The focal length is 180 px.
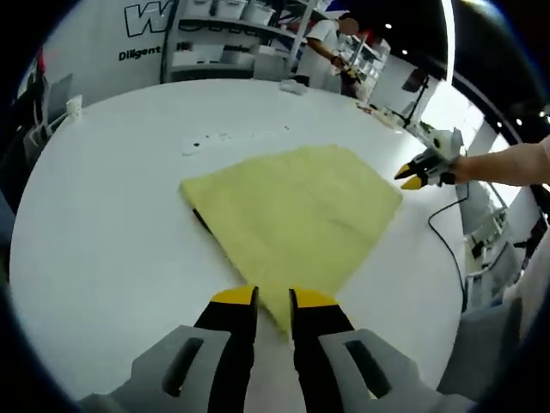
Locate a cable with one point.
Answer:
(449, 248)

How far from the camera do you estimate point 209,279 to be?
15.7cm

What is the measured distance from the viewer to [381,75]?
3.29 meters

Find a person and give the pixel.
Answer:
(331, 39)

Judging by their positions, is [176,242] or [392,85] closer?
[176,242]

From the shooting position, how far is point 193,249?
172 mm

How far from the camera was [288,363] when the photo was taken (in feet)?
0.39

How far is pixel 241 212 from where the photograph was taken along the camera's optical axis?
0.702 ft

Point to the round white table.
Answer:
(103,258)

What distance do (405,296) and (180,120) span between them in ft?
1.76

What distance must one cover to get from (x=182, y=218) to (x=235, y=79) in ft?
2.79

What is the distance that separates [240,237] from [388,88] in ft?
17.26

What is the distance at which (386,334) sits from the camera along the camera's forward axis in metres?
0.15

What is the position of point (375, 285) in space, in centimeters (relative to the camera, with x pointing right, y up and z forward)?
(12.5, -10.2, 19.6)

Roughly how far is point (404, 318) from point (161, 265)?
301 mm

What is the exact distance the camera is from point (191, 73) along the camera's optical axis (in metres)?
1.57

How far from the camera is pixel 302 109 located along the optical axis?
1.934ft

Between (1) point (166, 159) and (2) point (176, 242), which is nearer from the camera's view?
(2) point (176, 242)

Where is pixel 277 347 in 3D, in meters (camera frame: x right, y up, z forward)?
(-0.001, -0.126, 0.129)

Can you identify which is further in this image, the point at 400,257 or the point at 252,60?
the point at 252,60

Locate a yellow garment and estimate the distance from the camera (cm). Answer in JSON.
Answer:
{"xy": [292, 215], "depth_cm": 23.5}
